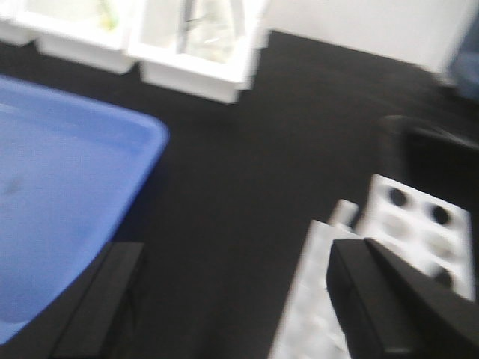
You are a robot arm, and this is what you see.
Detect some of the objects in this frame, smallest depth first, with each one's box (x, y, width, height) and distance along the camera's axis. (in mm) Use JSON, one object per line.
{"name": "white block with holes", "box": [269, 221, 90, 138], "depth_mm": 281}
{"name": "white block with holes", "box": [356, 175, 119, 126], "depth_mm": 284}
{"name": "blue plastic tray", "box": [0, 76, 168, 268], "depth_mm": 401}
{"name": "white block with holes", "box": [15, 0, 120, 73], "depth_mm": 481}
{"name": "white plastic bin", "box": [127, 0, 141, 103], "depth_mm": 521}
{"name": "white block with holes", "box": [0, 0, 32, 46], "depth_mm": 533}

